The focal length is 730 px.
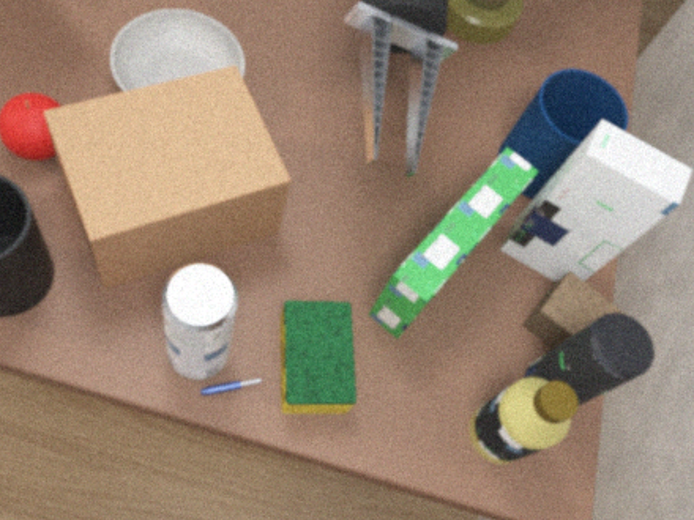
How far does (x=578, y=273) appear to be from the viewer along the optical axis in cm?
70.7

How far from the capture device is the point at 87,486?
1.43m

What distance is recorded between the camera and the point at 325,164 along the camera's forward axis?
0.74m

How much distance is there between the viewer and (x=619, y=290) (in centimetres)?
123.5

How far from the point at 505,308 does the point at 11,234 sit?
45.9 cm

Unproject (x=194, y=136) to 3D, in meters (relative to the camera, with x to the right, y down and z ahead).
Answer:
(-0.127, -0.103, 0.610)

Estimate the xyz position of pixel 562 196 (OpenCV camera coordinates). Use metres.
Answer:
(0.184, -0.055, 0.632)

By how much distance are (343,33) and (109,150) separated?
336 mm

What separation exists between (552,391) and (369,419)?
0.17 meters

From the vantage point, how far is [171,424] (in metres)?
1.50

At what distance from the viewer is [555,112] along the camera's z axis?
776 millimetres

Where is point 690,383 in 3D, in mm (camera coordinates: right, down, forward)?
(440, 159, 948)

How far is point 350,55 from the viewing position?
80.6cm

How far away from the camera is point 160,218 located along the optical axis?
0.57 m

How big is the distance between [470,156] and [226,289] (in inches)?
14.22

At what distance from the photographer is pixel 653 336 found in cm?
107.5
